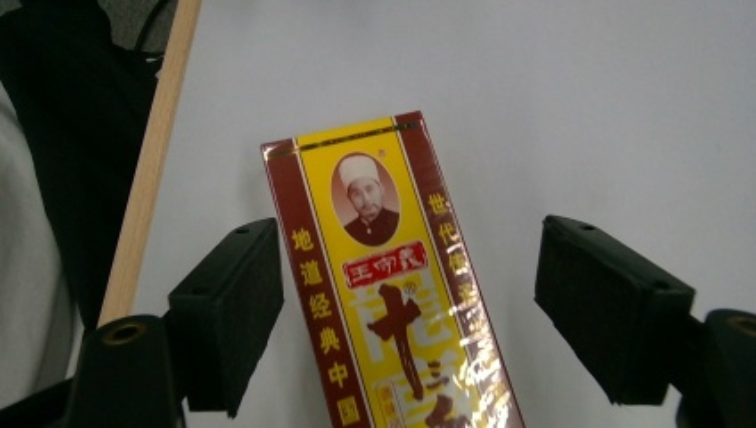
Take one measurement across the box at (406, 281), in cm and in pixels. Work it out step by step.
Real size ≈ 5.8 cm
Edge pixels: (304, 308), (469, 265)
Size in the image = √((469 - 304)² + (308 - 265)²) = 171 px
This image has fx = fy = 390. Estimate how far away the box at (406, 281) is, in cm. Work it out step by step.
Depth = focal length · real size / size in the image = 390 · 5.8 / 171 = 13.2 cm
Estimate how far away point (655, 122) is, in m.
0.190
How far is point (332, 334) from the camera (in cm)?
12.3
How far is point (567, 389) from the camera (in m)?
0.156
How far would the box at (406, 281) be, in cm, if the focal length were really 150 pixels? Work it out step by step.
Depth = focal length · real size / size in the image = 150 · 5.8 / 171 = 5.1 cm
